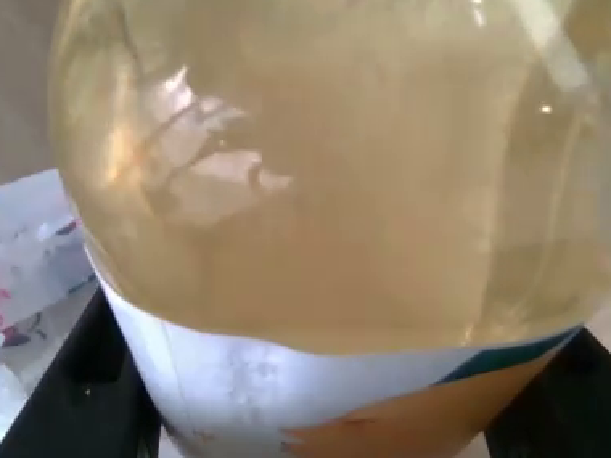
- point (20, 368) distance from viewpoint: 9.3 inches
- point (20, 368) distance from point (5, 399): 0.6 inches
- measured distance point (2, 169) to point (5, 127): 1.6 inches
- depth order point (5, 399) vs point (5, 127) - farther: point (5, 127)
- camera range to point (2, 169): 15.3 inches
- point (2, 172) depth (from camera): 15.3 inches
